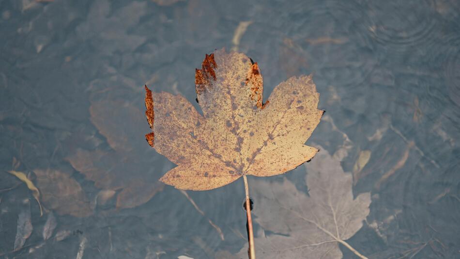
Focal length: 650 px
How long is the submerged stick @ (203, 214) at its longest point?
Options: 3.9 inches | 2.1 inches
2.1 inches
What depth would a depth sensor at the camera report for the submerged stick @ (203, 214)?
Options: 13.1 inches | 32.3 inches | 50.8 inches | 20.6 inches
20.6 inches
